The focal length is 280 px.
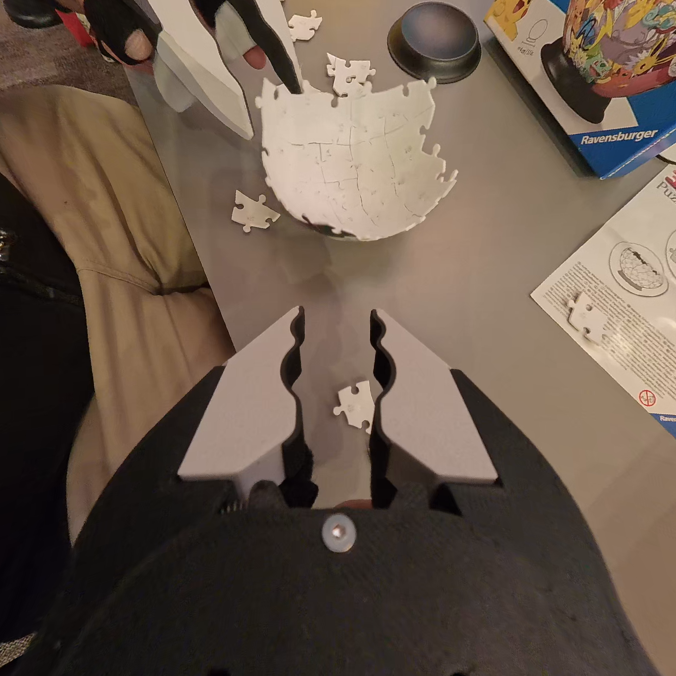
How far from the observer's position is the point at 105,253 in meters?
0.22

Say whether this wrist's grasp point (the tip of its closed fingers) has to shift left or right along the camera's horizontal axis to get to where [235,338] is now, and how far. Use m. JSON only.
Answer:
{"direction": "left", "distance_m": 0.074}

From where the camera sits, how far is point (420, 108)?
189mm

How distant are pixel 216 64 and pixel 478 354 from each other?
0.24m

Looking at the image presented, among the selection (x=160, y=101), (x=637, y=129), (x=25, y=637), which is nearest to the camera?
(x=25, y=637)

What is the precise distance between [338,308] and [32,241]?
198 millimetres

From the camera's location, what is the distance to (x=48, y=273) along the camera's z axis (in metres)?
0.18

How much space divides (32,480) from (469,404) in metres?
0.23

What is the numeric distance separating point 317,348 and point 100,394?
140 mm

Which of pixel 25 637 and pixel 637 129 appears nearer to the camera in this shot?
pixel 25 637

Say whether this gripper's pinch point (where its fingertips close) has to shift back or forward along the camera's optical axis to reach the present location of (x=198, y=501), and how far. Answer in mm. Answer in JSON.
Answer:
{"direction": "back", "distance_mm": 95}

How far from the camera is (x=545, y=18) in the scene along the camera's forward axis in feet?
0.76

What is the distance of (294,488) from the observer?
18.5 centimetres

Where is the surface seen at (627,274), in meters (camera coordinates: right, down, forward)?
(0.233, -0.051, 0.228)

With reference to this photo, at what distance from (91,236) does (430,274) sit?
260 millimetres

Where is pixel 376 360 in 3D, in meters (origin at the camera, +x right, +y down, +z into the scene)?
(0.015, 0.009, 0.109)

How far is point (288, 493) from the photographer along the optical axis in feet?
0.60

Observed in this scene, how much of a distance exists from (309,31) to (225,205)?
0.651 ft

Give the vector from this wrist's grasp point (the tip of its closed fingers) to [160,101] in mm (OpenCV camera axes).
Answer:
(-153, -189, 91)

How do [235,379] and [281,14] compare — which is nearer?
[235,379]

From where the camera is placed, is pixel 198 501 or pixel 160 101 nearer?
pixel 198 501

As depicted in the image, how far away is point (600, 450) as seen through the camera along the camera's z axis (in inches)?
7.89

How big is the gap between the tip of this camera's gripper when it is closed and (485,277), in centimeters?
14.2

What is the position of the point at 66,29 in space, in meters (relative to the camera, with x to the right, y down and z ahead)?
(-1.058, -1.202, 1.106)

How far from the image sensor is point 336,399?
0.20 m

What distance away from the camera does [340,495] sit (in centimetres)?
18.5

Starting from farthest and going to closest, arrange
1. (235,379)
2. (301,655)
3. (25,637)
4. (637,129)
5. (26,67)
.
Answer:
(26,67), (637,129), (25,637), (235,379), (301,655)
